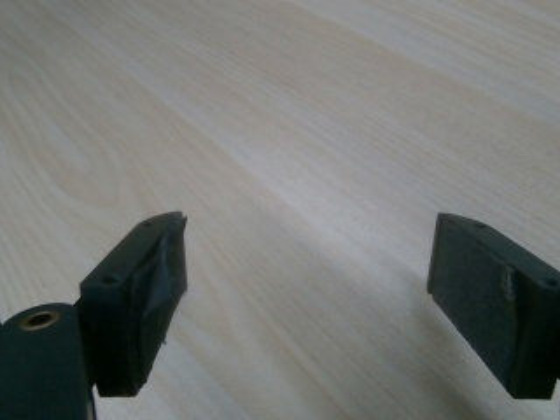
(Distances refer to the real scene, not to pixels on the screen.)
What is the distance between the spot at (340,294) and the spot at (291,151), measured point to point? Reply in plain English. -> Just about 60 mm.
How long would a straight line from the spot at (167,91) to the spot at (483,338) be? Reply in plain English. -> Around 163 mm, point to point.
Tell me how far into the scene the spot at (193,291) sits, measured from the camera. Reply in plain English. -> About 135 mm from the camera.
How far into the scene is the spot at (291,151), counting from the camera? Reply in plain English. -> Looks like 151 mm.
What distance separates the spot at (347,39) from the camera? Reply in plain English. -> 171 mm.
